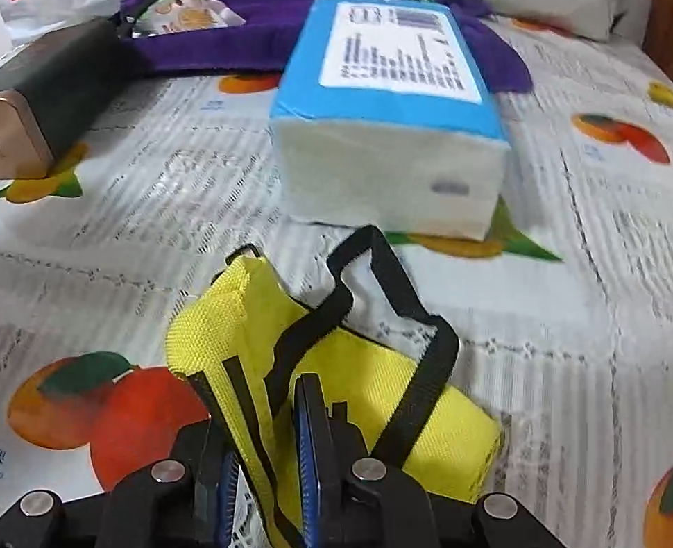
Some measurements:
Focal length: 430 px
What distance separates point x=389, y=133 from point x=302, y=412? (in centimetres) Tell me briefly. The distance from point x=389, y=133 to point x=302, y=412 is 9.8 centimetres.
What depth does the camera see point x=199, y=344 at? (in centimetres) Answer in a sentence. As far as I can tell, point x=199, y=344 is 8.8 centimetres from the camera.
What's the depth of point x=302, y=412 in this frame? (in centimetres) Answer in a sentence. From the viewpoint of this photo, point x=302, y=412 is 9.8 centimetres away.
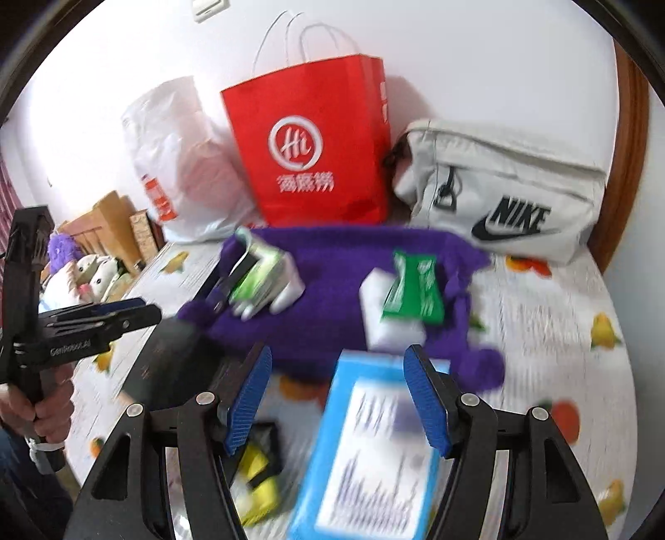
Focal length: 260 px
What distance separates point x=473, y=204 from point x=257, y=244? (in centimetres) Tell me briefly. The distance from point x=473, y=204 to point x=257, y=244 is 29.0 centimetres.
What depth does the camera see point x=468, y=118 at? (in centimetres) Answer in a sentence. As far as I can tell, point x=468, y=118 is 32.4 centimetres from the camera.
What's the depth of point x=368, y=169 in this frame? (in centimetres) Answer in a sentence. From the viewpoint of this photo, point x=368, y=169 is 32.9 centimetres away.
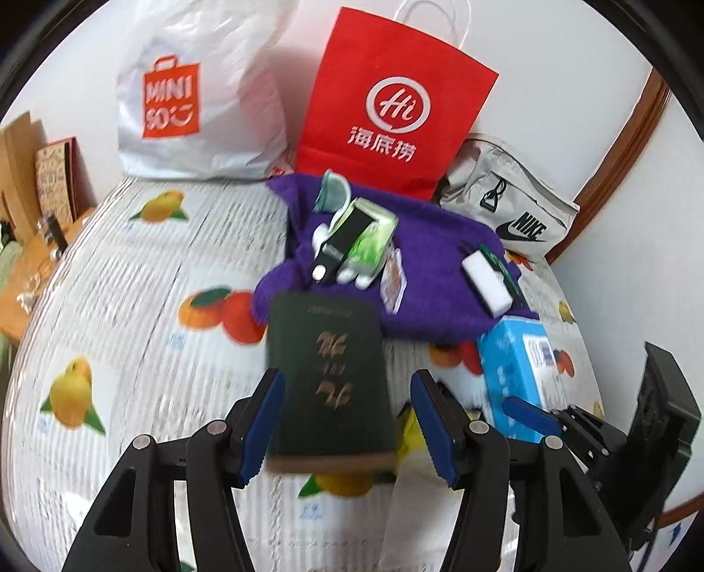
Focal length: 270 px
What distance separates point x=487, y=206 from point x=237, y=462? (in centimetres) Tell me briefly. The distance from point x=487, y=206 to point x=237, y=462 is 48.2 centimetres.
What depth does the camera see point x=503, y=276 at? (in centimetres) Answer in a sentence. As far as I can tell, point x=503, y=276 is 30.8 centimetres from the camera.
What's the depth of point x=501, y=104 in this frame? (in centimetres) Answer in a sentence. From the viewpoint of this photo, point x=501, y=104 is 35.1 centimetres away.
